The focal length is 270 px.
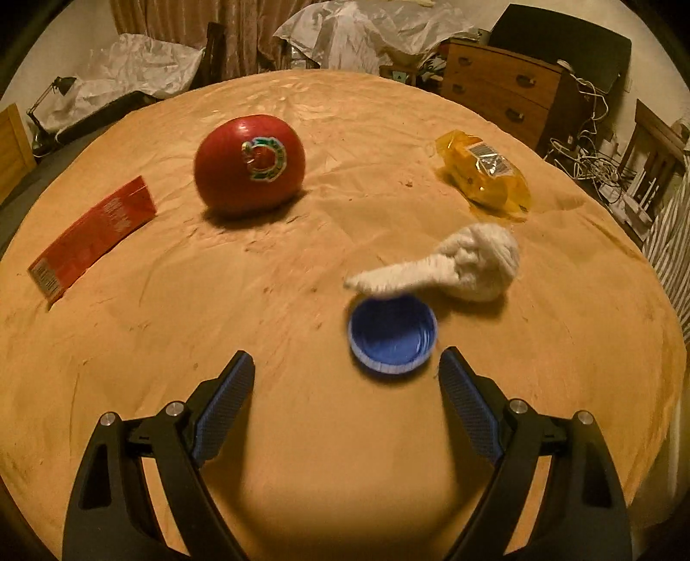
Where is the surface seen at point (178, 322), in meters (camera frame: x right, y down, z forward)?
(-0.091, 0.020, 0.119)

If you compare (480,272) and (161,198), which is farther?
(161,198)

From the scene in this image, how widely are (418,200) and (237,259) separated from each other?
0.14m

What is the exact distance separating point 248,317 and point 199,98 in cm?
87.0

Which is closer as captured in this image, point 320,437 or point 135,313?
point 320,437

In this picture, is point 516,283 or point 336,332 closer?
point 336,332

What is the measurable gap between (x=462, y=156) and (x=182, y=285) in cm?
23.4

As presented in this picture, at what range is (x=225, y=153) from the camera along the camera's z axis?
0.13 m

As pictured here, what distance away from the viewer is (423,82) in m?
1.38

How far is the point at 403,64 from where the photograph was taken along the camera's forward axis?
4.296ft

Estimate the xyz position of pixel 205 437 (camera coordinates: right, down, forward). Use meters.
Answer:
(-0.043, 0.046, 0.062)

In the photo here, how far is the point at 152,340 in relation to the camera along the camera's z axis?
0.11 metres

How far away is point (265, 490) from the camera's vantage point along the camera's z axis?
0.08 meters

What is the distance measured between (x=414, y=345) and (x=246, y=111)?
1.681 ft

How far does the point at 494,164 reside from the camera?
0.18 m

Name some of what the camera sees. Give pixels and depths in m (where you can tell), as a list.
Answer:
- crumpled white tissue [465, 264]: 0.123 m
- yellow plastic wrapper [485, 175]: 0.180 m
- round red packet [93, 239]
- tan bed cover [302, 432]: 0.096 m
- blue bottle cap [392, 335]: 0.122 m

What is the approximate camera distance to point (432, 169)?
0.771 feet

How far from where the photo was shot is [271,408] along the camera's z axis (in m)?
0.10
